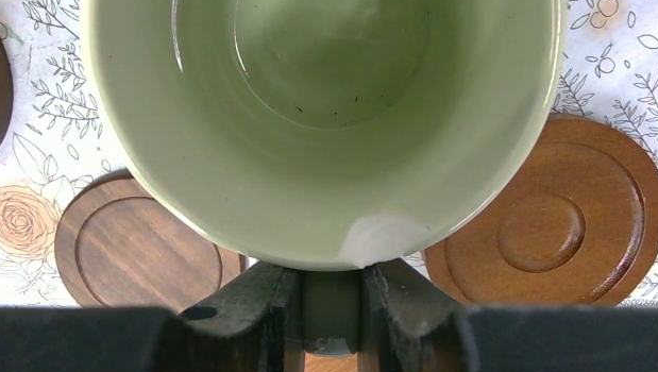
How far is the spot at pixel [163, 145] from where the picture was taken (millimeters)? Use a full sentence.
The z-distance from the camera to the spot at pixel [163, 145] is 95 millimetres.

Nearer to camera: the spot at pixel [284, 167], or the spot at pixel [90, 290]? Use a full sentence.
Checking the spot at pixel [284, 167] against the spot at pixel [90, 290], the one with less depth is the spot at pixel [284, 167].

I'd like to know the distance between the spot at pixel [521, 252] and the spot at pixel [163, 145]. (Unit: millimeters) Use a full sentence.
The real-world distance between the spot at pixel [521, 252] and the spot at pixel [163, 145] is approximately 176 millimetres.

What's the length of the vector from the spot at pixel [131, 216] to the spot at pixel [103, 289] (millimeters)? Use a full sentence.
The segment joining the spot at pixel [131, 216] and the spot at pixel [103, 289] has a length of 44 millimetres.

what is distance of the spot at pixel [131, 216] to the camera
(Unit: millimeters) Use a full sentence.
Looking through the camera, the spot at pixel [131, 216] is about 212 millimetres away.

